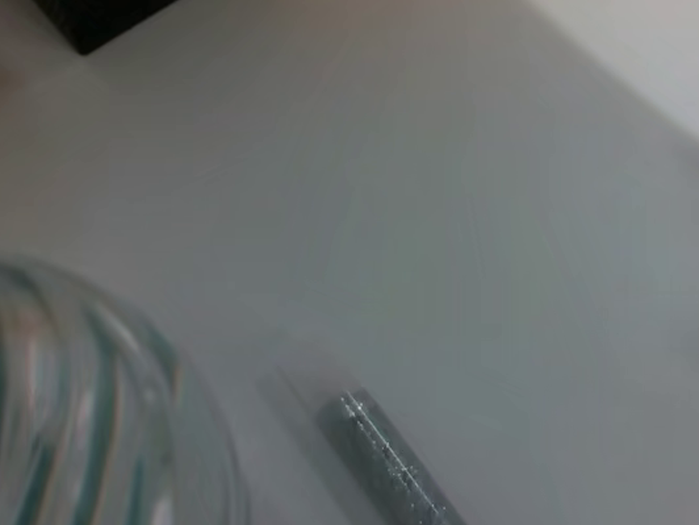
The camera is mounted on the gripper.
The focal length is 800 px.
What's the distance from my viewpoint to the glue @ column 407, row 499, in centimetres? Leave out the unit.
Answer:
20.2
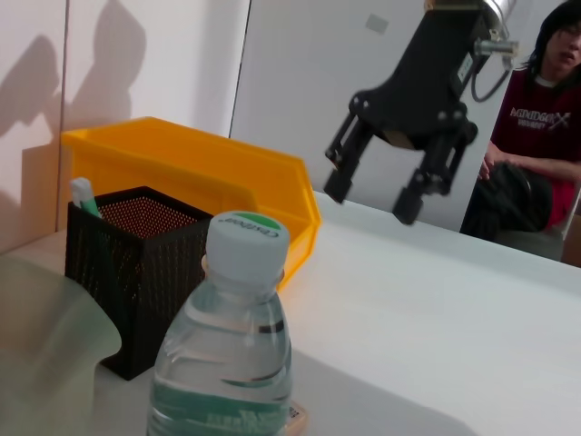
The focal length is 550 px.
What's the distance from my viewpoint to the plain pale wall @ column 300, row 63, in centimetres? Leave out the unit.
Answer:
87.3
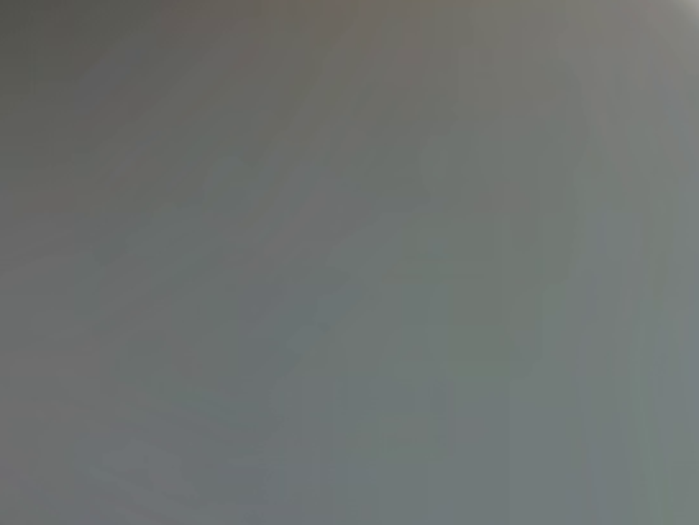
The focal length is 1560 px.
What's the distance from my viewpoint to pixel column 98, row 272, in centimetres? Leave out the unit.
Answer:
24.3
